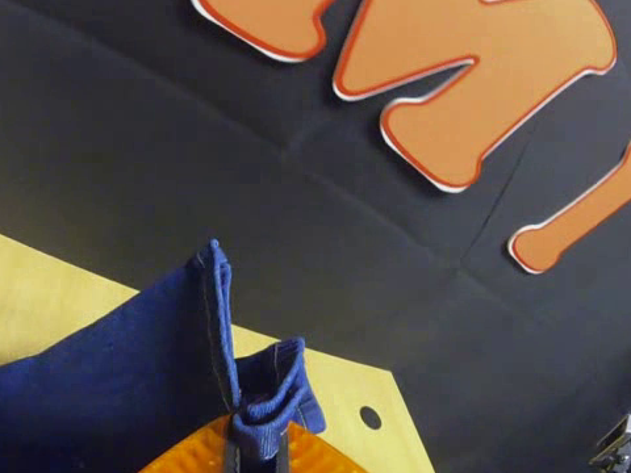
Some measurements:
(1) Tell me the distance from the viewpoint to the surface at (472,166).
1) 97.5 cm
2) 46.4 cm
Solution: 2
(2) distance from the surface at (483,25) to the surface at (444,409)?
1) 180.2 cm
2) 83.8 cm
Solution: 2
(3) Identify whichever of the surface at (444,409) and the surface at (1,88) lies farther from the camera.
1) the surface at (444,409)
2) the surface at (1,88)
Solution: 1
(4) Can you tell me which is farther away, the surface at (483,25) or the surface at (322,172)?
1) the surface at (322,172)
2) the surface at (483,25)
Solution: 1
